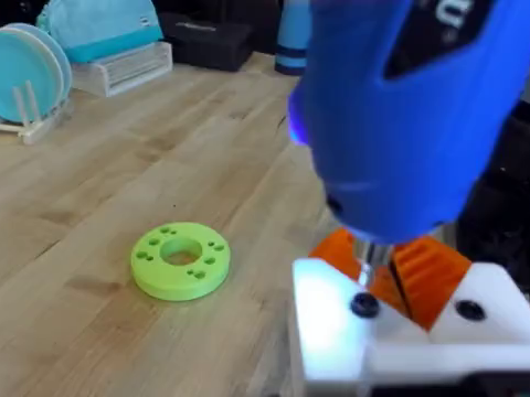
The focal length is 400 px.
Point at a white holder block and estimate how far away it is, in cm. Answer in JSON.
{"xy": [110, 75], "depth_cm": 66.9}
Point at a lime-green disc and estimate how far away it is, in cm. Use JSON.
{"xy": [172, 281], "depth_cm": 33.9}
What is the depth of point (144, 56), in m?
0.733
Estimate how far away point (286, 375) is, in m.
0.301
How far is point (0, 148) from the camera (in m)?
0.511
